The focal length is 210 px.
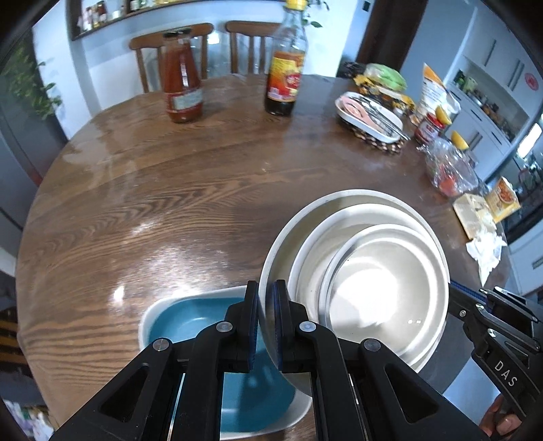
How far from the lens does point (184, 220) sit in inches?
9.50

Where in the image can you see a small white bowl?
(384, 288)

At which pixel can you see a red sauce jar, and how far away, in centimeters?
(182,88), 26.9 centimeters

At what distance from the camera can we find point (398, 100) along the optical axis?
47.1 centimetres

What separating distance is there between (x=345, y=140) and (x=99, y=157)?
48.0 centimetres

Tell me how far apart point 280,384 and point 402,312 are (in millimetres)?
131

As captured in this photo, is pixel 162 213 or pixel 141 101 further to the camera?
pixel 141 101

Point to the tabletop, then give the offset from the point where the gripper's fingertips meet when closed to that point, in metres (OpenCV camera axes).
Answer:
[170,204], offset (-0.129, -0.071, 0.119)

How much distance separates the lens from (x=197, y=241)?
23.1 cm

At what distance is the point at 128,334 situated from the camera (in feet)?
0.552

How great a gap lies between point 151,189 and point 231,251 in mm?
152

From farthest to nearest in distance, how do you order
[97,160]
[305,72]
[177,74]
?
1. [305,72]
2. [97,160]
3. [177,74]

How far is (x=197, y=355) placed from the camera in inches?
2.38

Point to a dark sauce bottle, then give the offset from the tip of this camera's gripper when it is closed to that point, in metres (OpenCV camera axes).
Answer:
(285, 75), offset (0.027, -0.303, 0.153)

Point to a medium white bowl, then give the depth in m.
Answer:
(312,251), 0.118 m

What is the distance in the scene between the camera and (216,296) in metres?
0.175

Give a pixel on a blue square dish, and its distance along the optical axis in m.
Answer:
(190, 326), 0.174 m

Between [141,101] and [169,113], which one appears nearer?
[169,113]

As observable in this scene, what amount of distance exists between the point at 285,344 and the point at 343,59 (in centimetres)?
334.2

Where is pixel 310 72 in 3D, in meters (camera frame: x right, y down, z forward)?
(0.297, -1.169, 1.185)

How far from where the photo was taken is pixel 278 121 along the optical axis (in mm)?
361

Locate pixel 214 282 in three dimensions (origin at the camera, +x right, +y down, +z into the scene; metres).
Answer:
(-0.058, 0.053, 0.211)

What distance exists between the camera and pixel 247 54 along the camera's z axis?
0.849m
